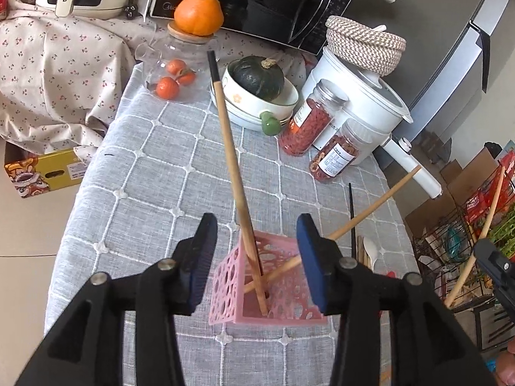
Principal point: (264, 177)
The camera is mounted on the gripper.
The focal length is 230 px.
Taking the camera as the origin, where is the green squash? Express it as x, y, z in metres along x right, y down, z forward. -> [0.005, -0.150, 0.384]
